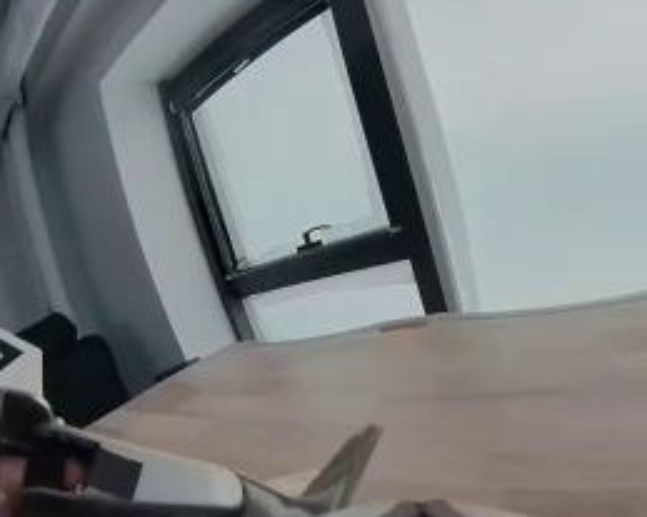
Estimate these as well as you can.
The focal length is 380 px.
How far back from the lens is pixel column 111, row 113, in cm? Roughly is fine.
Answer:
138
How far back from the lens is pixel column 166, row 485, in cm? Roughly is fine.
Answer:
16
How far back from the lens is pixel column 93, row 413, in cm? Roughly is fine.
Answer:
127
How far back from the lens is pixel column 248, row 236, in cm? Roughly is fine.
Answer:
156
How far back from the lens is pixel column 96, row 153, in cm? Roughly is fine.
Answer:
145
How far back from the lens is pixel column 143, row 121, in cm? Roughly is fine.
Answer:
148
